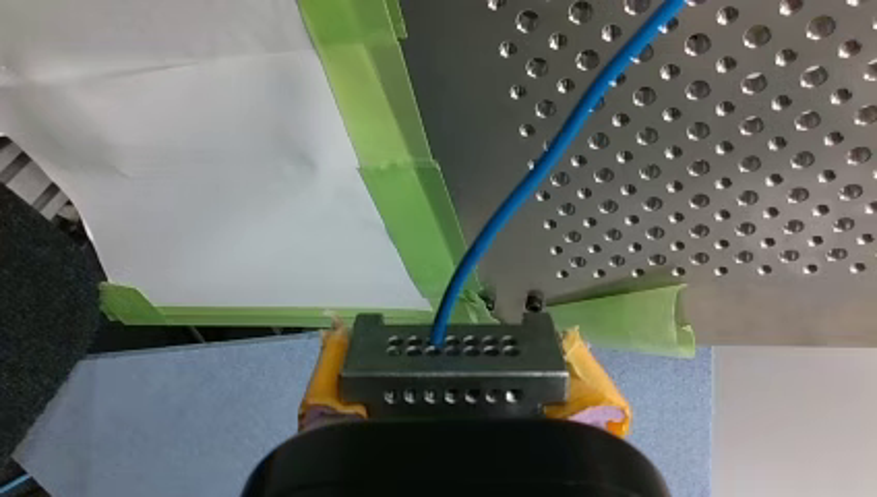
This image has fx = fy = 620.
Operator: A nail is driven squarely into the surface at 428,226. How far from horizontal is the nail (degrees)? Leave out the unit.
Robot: 90
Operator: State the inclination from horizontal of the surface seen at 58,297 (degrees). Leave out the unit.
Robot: 88
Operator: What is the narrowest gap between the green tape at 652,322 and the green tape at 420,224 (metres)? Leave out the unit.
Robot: 0.064
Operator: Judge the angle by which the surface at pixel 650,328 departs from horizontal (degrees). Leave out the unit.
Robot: 17
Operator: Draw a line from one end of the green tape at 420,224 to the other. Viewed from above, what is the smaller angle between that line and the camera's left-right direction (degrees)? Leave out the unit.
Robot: 73
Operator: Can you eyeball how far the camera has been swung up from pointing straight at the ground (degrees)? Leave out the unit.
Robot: 51
